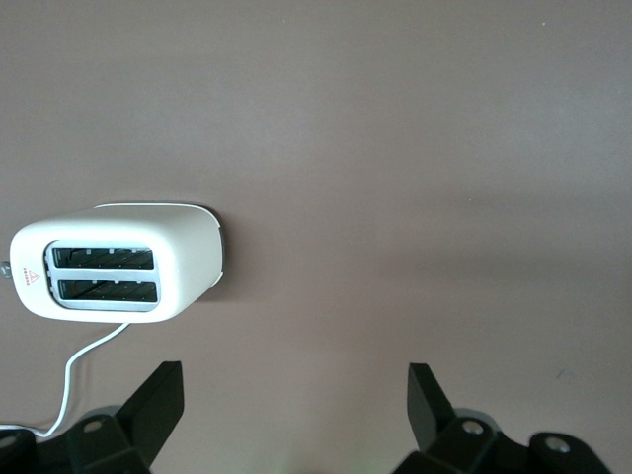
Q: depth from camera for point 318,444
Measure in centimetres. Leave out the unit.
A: 66.7
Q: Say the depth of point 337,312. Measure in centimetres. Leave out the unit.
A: 61.0
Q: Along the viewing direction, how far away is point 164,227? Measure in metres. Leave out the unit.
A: 0.454
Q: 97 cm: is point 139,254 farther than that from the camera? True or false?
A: False
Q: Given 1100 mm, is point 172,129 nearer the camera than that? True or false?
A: True
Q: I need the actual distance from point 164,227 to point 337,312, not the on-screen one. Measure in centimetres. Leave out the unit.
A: 29.4
